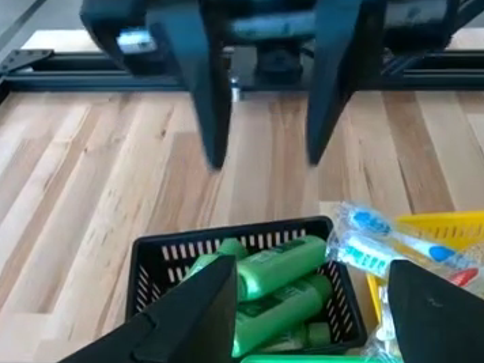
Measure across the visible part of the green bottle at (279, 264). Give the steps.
Real size ≈ 2.7 cm
Edges: (272, 248), (287, 283)
Size in the image = √((287 − 272)² + (283 − 248)²) = 38 px
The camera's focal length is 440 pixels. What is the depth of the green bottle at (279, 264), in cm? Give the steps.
Depth = focal length × real size ÷ size in the image = 440 × 2.7 ÷ 38 = 31.3 cm
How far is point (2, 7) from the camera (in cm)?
304.6
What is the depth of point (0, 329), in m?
0.351
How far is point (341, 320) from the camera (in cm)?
30.5
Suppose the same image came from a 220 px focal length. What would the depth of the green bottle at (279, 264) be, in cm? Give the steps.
Depth = focal length × real size ÷ size in the image = 220 × 2.7 ÷ 38 = 15.6 cm
